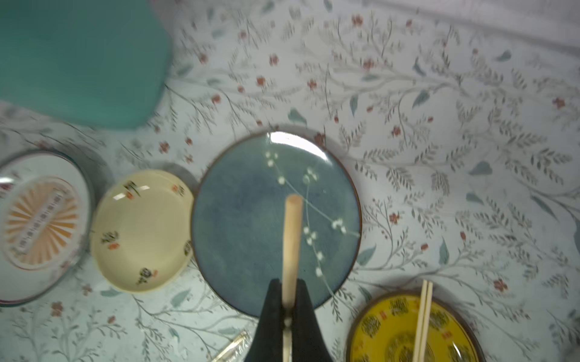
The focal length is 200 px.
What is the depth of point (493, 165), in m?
0.274
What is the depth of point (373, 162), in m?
0.287
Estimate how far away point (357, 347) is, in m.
0.241
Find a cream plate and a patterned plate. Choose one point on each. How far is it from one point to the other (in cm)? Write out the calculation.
Cream plate: at (140, 233), depth ≈ 28.8 cm
Patterned plate: at (275, 165), depth ≈ 28.4 cm
Difference in the image plane ≈ 21.3 cm
Depth difference = 28.8 - 28.4 = 0.4 cm
Distance = √(difference in the image plane² + depth difference²) = √(21.3² + 0.4²) = 21.3 cm
